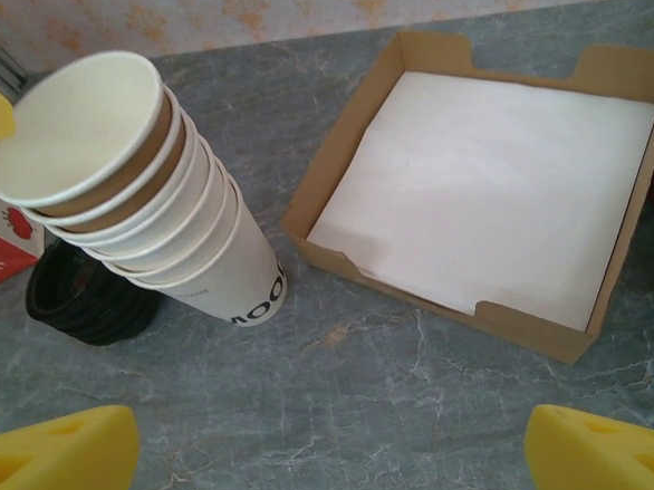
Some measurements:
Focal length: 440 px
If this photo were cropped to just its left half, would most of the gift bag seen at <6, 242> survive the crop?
yes
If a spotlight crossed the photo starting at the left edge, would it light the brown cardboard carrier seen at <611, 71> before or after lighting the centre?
after
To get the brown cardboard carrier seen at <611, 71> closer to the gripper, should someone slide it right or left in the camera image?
left
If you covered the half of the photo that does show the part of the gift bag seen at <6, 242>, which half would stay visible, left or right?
right
